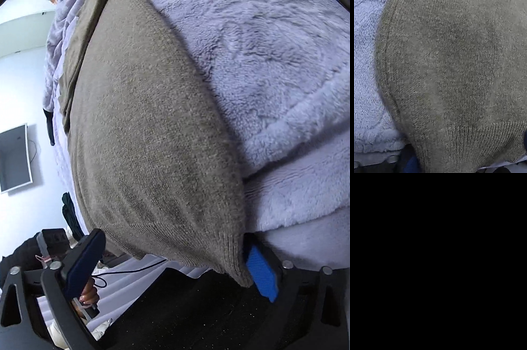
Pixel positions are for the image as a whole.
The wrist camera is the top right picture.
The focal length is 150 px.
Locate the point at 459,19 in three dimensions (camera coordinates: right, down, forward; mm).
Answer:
(11, -46, 92)

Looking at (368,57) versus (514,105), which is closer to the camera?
(368,57)

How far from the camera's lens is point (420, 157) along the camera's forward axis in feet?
0.260

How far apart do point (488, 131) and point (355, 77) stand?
9.3cm

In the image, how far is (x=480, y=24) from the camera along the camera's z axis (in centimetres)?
9.7

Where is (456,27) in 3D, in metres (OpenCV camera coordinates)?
(0.009, -0.039, 0.091)

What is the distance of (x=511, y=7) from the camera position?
116 millimetres

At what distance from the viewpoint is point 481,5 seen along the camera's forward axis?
101mm

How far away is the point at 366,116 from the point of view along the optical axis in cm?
7.7

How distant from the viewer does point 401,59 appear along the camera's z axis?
0.250ft

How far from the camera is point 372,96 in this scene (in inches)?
3.01

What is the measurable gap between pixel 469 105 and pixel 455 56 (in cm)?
3.2

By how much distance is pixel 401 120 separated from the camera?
0.257ft

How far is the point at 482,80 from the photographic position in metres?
0.092

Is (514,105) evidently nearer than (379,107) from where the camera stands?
No

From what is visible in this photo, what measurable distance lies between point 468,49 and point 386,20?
0.056 metres

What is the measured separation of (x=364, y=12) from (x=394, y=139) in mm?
83

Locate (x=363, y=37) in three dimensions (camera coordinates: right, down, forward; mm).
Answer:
(-49, -29, 76)

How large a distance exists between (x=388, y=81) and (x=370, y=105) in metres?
0.018

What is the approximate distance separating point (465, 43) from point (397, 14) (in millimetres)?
48
